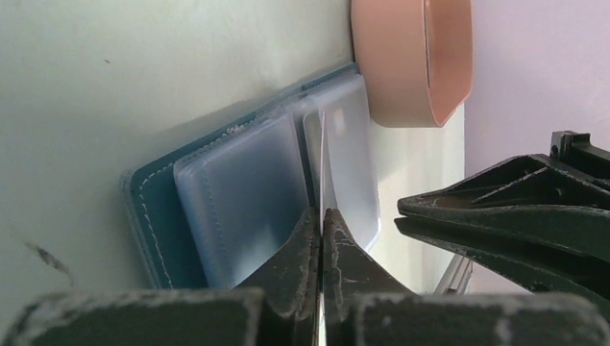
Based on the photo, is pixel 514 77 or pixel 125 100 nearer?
pixel 125 100

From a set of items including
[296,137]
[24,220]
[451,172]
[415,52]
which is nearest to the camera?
[24,220]

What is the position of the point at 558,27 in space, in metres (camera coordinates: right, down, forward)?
(0.378, -0.217, 0.588)

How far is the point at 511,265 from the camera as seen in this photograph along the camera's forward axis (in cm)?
19.3

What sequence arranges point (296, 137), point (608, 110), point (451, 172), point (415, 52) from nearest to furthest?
point (296, 137)
point (415, 52)
point (451, 172)
point (608, 110)

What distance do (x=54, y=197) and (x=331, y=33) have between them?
0.157 m

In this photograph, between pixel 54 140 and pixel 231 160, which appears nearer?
pixel 54 140

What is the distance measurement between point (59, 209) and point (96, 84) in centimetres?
3.0

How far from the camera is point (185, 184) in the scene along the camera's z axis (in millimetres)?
105

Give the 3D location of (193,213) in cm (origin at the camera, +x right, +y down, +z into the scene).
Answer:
(-2.9, 1.1, 10.9)

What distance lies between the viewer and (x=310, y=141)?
0.164 m

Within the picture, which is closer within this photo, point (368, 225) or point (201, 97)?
point (201, 97)

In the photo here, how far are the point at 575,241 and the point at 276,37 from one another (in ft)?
0.492

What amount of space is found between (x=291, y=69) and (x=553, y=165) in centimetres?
14.1

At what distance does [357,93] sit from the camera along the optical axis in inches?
7.97

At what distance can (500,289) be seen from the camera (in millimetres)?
688

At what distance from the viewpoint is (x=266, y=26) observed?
0.162 metres

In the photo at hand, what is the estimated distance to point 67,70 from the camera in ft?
0.311

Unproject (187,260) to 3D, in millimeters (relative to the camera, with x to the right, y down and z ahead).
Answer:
(-32, 24, 116)

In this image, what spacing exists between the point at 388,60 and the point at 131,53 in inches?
5.61

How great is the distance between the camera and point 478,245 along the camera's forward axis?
7.96 inches

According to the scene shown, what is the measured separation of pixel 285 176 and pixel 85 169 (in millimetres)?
66

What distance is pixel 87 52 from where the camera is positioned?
0.099 meters
